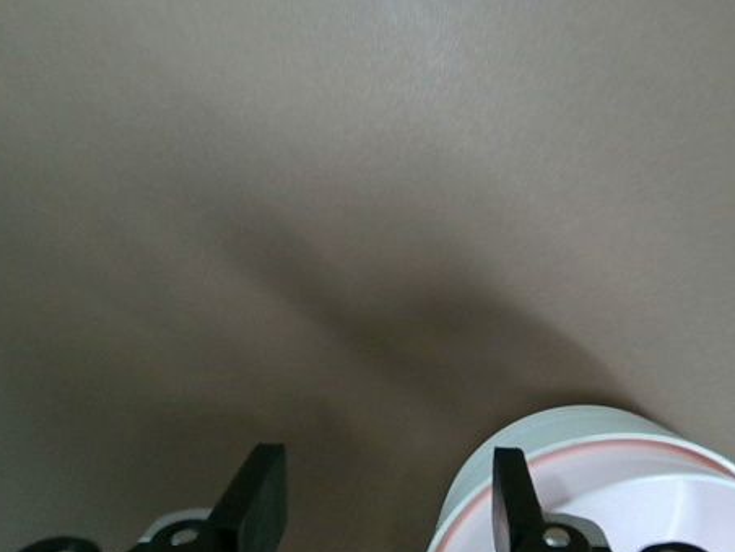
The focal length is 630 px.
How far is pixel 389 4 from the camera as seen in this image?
193 mm

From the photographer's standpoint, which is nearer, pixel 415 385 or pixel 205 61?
pixel 205 61

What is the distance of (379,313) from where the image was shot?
216mm

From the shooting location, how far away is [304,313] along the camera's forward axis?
21.8 cm

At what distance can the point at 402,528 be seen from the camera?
0.235 metres

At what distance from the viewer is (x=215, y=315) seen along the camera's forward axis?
0.719 ft

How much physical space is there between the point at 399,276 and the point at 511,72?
0.076 m

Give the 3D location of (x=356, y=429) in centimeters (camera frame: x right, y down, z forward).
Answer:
(-0.3, 5.3, 22.6)

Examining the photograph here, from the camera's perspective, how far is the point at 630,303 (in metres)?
0.211

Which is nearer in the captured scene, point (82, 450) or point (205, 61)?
point (205, 61)

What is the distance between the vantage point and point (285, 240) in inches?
8.35

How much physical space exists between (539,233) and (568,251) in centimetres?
1.2

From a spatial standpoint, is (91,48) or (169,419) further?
(169,419)

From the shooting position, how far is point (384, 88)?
19.9 centimetres

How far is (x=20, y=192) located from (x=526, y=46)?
170 mm

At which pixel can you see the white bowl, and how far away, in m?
(553,437), 0.191 m

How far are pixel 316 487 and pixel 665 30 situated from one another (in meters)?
0.196

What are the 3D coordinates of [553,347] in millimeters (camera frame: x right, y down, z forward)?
(65, 25, 216)
